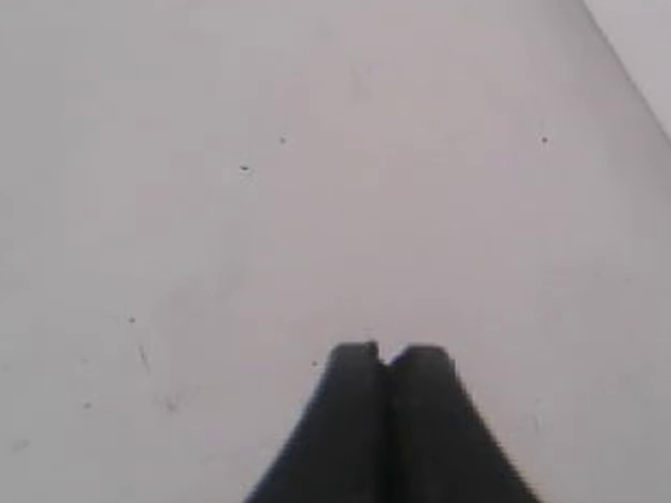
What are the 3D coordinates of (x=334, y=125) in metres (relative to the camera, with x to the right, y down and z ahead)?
(0.000, -0.039, 0.333)

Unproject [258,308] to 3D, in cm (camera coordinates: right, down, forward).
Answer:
(-2.0, 1.5, 28.8)

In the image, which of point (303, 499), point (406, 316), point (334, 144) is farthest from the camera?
point (334, 144)

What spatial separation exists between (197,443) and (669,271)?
0.130 meters

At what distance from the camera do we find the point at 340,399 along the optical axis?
0.103 metres

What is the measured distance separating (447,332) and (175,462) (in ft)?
0.244

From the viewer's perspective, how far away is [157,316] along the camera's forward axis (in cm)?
29.0

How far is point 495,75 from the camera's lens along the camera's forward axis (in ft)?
1.127

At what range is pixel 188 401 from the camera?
10.69 inches

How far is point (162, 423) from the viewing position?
0.268 m

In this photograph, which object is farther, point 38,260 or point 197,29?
point 197,29

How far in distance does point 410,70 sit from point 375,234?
0.072 metres

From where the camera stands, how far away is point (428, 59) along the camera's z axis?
1.150 ft

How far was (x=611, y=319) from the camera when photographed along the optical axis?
27.7 centimetres

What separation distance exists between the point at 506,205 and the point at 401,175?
0.033m

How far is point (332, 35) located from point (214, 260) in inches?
4.04

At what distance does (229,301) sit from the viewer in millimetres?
291

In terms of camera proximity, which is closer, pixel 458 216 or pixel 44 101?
pixel 458 216

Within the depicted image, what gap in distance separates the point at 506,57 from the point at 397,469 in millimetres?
274

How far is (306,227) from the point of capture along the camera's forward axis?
30.6cm

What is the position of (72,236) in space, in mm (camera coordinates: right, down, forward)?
(-75, -5, 311)

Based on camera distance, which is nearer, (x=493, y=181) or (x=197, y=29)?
(x=493, y=181)

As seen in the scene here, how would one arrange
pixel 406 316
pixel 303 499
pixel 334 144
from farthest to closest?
pixel 334 144 > pixel 406 316 > pixel 303 499
